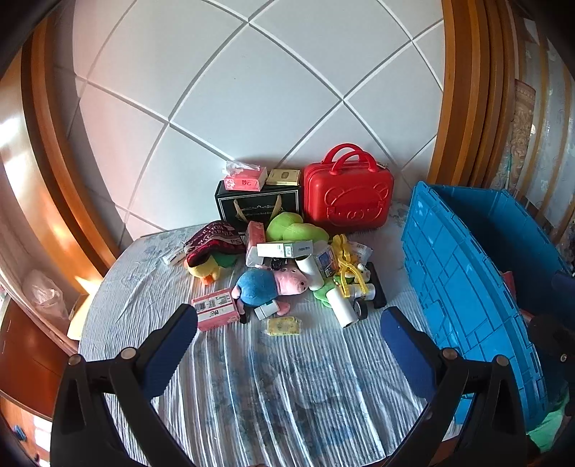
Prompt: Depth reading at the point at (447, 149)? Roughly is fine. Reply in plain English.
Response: From the lens, the point at (447, 149) is about 0.69 m away.

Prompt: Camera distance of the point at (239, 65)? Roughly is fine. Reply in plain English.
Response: In camera coordinates, the point at (239, 65) has a depth of 0.51 m.

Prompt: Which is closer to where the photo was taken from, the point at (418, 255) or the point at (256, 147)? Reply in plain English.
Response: Measured from the camera, the closer of the point at (418, 255) and the point at (256, 147) is the point at (418, 255).

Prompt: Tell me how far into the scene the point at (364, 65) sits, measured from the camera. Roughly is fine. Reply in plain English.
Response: Relative to the camera, the point at (364, 65) sits at a depth of 0.55 m.

